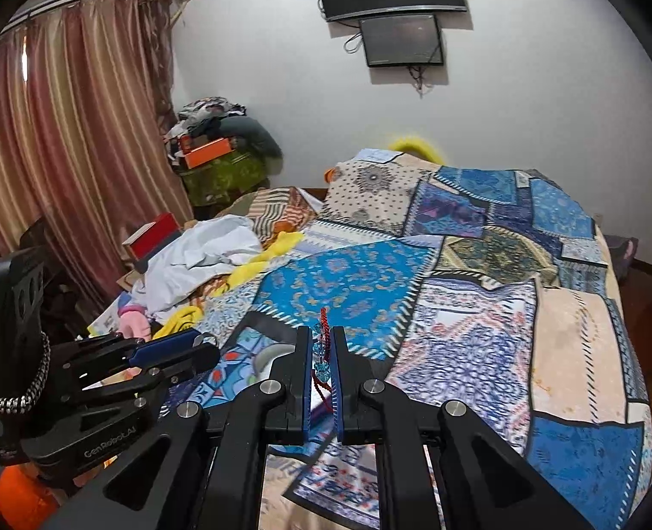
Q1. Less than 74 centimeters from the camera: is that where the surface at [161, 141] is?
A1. no

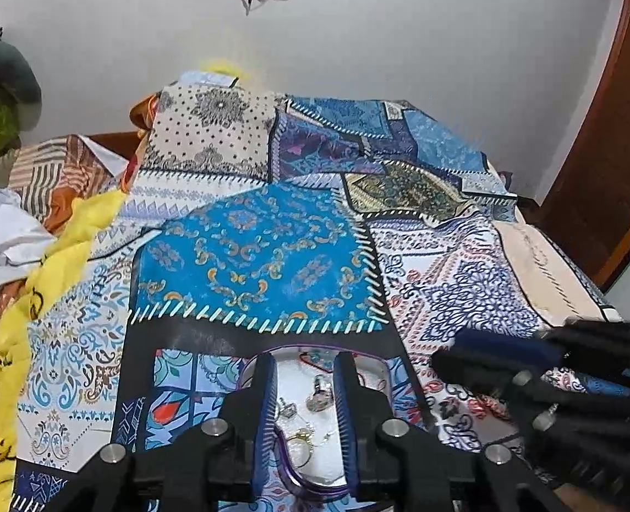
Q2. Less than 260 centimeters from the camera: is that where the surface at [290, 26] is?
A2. yes

